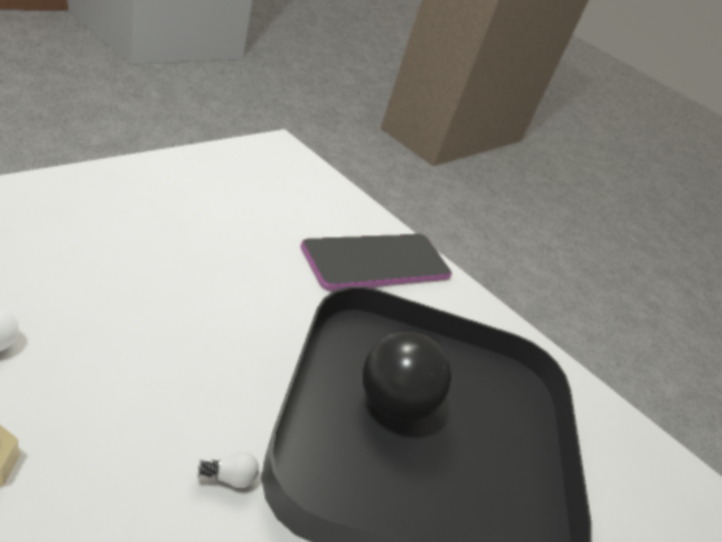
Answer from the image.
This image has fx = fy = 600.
> Depth reading at the tray at (438, 464)?
I'd estimate 41.6 cm.
> From where this photo was taken, how far away is the surface at (357, 254)?
I'd estimate 57.0 cm.
> Does the phone at (374, 260) fall at a range of less than 20 cm from the camera? Yes or no?
no
> If you measured straight from the phone at (374, 260) to the bulb at (231, 469) with a ruler, what would you get?
That's roughly 26.0 cm.
> Depth order question: does the surface at (255, 525) come after the surface at (672, 323) going away from the camera? Yes or no?
no
> The bulb at (231, 469) vs the surface at (441, 203), which is nearer the lens?
The bulb at (231, 469), I think.
